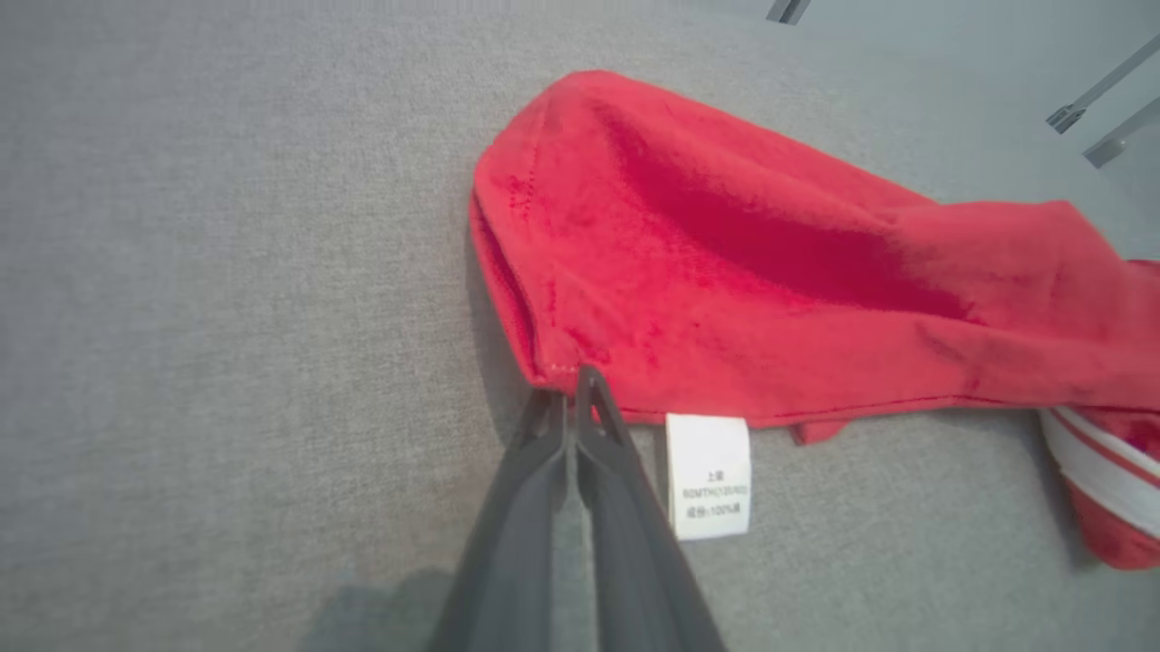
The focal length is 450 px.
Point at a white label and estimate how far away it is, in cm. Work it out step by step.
Position in the image: (707, 476)
Opposite edges: (707, 417), (710, 538)
Apparent size = √((710 - 707)² + (538 - 417)²) = 121 px
Actual size ≈ 3.3 cm
Distance = focal length × actual size / apparent size = 450 × 3.3 / 121 = 12.3 cm
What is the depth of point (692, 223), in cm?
15.0
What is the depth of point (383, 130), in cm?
15.7
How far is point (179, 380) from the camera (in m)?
0.102
